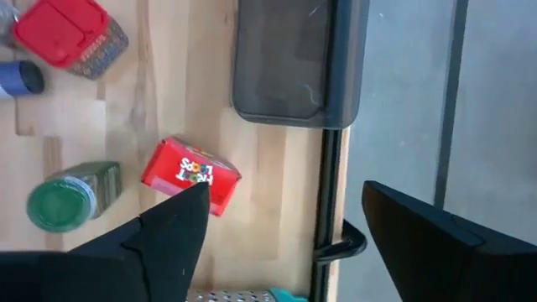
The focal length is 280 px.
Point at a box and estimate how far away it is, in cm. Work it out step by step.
Location: (190, 177)
Endpoints: (151, 156), (233, 194)
Size in pixels = sqrt((233 - 151)^2 + (194 - 156)^2) = 90 px
Actual size ≈ 7.2 cm
Depth = focal length * actual size / size in pixels = 280 * 7.2 / 90 = 22.4 cm
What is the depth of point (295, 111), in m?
0.368
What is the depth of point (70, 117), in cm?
30.5
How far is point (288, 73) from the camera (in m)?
0.360
